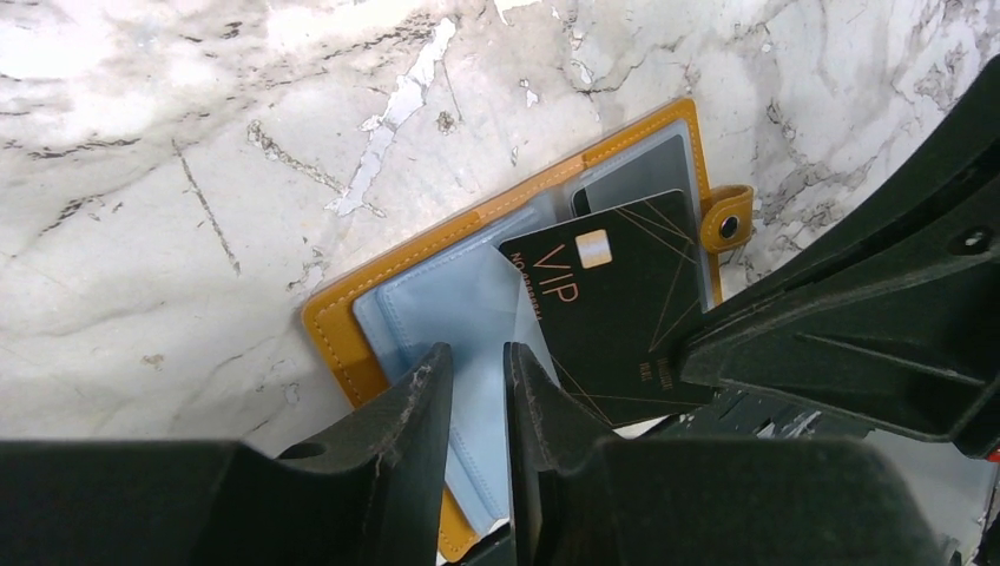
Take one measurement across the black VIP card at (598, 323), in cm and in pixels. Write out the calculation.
Physical span ≈ 5.0 cm
Edge pixels: (545, 339), (697, 294)
Apparent span = √((697 − 545)² + (339 − 294)²) = 159 px
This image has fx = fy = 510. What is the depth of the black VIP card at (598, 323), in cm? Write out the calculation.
Distance from the camera = focal length × physical span ÷ apparent span = 510 × 5.0 ÷ 159 = 16.0 cm
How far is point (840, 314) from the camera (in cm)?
14.5
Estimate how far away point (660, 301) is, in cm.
15.9
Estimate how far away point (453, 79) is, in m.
0.142
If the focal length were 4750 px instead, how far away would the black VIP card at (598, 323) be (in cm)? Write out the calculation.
Distance from the camera = focal length × physical span ÷ apparent span = 4750 × 5.0 ÷ 159 = 149.4 cm
